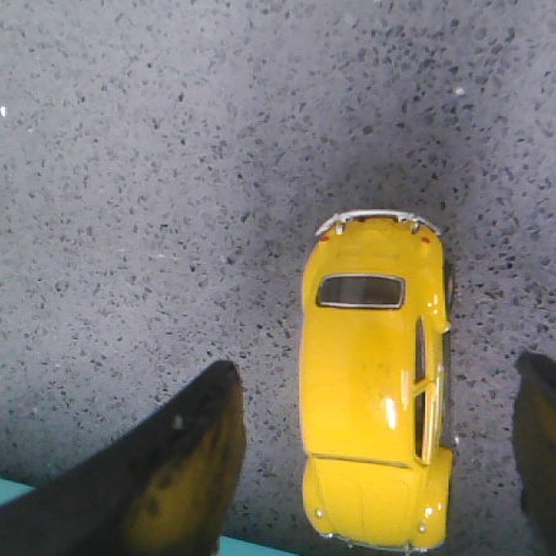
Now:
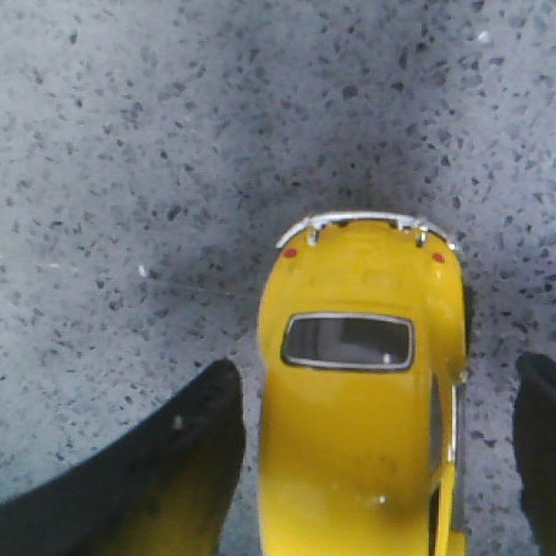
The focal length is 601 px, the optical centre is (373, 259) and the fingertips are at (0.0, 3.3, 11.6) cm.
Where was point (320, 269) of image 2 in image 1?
[344, 247]
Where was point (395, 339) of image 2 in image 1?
[391, 289]
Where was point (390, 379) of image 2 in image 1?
[387, 314]
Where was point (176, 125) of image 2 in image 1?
[248, 155]
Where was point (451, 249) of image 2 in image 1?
[436, 235]
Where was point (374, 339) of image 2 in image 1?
[377, 289]
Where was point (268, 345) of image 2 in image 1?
[307, 293]
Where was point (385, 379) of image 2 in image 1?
[383, 314]
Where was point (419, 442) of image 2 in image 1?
[406, 356]
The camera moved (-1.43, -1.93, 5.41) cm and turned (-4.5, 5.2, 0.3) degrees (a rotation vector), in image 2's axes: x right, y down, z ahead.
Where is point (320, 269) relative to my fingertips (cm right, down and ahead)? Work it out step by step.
In image 1: (344, 247)
Lens distortion: small
Corrected for the turn = (344, 247) rotated by (4.5, -5.2, -0.3) degrees = (288, 200)
Parallax in y = 200 − 269 = -69 px
Pixels from centre = 200 − 259 = -59 px
Depth = (focal length × move down − pixels from centre × move ahead) ÷ parallax = (601 × (-1.93) − (-59) × 5.41) ÷ (-69) = (-1159.93 − (-319.19)) ÷ (-69) = -840.74 ÷ (-69) = 12.2 cm
Right of the camera = (x − centre x) × depth ÷ focal length = (320 − 373) × 12.2 ÷ 601 = -1.1 cm
Down from the camera = (y − centre y) × depth ÷ focal length = (269 − 259) × 12.2 ÷ 601 = 0.2 cm
Offset = (right, down, depth) − fingertips = (-1.1, 0.2, 12.2) − (0.0, 3.3, 11.6) = (-1.1, -3.1, 0.6) cm
Between the fingers? no
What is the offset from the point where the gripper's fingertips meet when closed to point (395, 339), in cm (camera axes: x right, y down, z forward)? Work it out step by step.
In image 1: (391, 289)
Lens distortion: small
Corrected for the turn = (391, 289) rotated by (4.5, -5.2, -0.3) degrees = (336, 242)
Parallax in y = 242 − 339 = -97 px
Pixels from centre = 242 − 259 = -17 px
Depth = (focal length × move down − pixels from centre × move ahead) ÷ parallax = (601 × (-1.93) − (-17) × 5.41) ÷ (-97) = (-1159.93 − (-91.97)) ÷ (-97) = -1067.96 ÷ (-97) = 11.0 cm
Right of the camera = (x − centre x) × depth ÷ focal length = (395 − 373) × 11.0 ÷ 601 = 0.4 cm
Down from the camera = (y − centre y) × depth ÷ focal length = (339 − 259) × 11.0 ÷ 601 = 1.5 cm
Offset = (right, down, depth) − fingertips = (0.4, 1.5, 11.0) − (0.0, 3.3, 11.6) = (0.4, -1.8, -0.6) cm
Between the fingers? no
